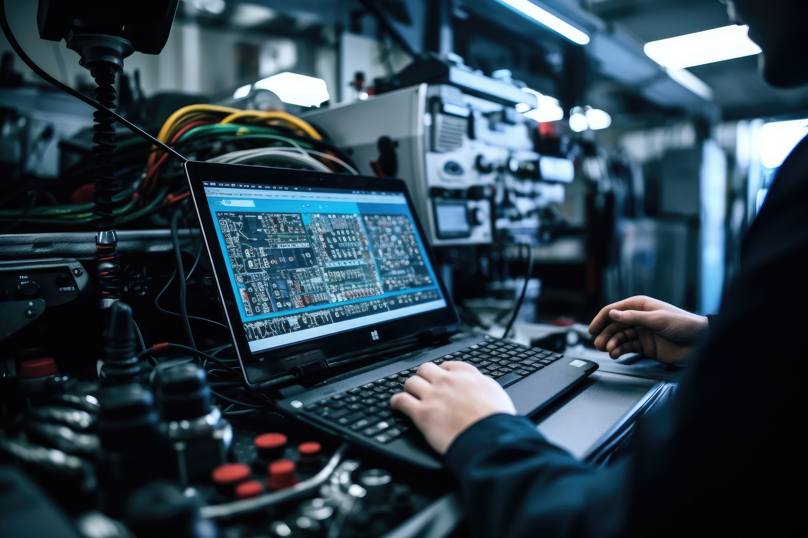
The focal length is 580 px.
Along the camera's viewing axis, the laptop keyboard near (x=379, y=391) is forty-five centimetres out.
